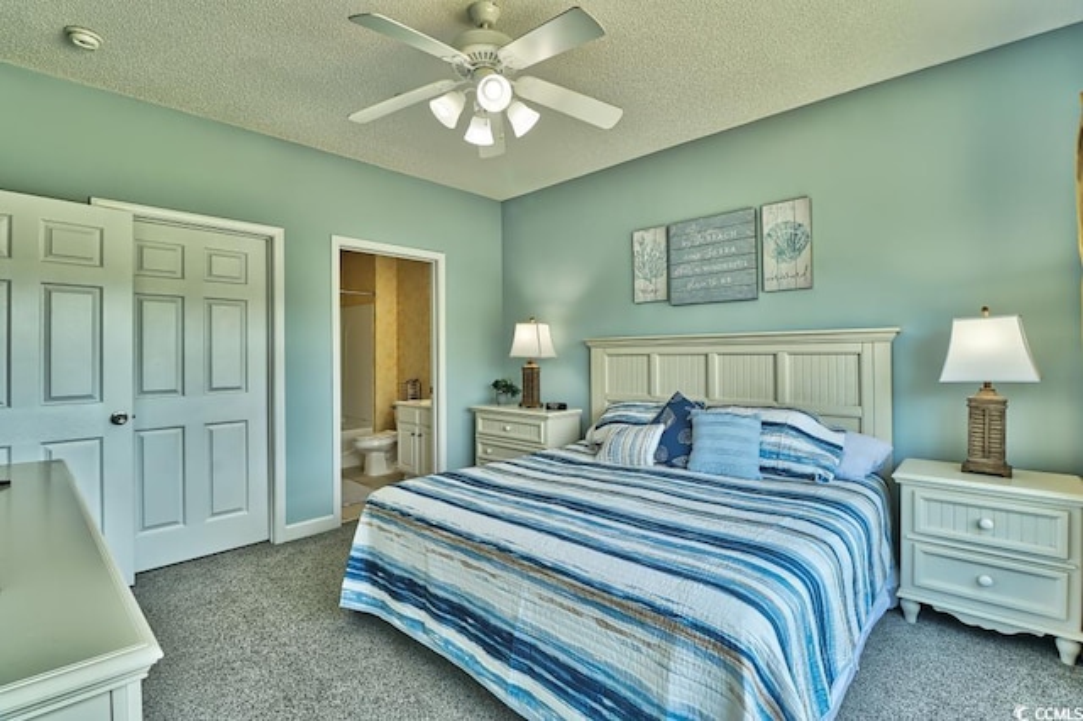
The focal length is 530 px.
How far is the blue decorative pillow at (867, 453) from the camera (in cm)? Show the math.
Edges: (843, 446), (890, 456)
True span ≈ 22.9 cm
Apparent span = √((890 − 843)² + (456 − 446)²) = 48 px
Distance from the camera = focal length × true span ÷ apparent span = 530 × 22.9 ÷ 48 = 252.9 cm
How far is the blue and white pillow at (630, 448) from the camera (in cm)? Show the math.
Edges: (596, 458), (664, 426)
True span ≈ 39.4 cm
Apparent span = √((664 − 596)² + (458 − 426)²) = 75 px
Distance from the camera = focal length × true span ÷ apparent span = 530 × 39.4 ÷ 75 = 278.4 cm
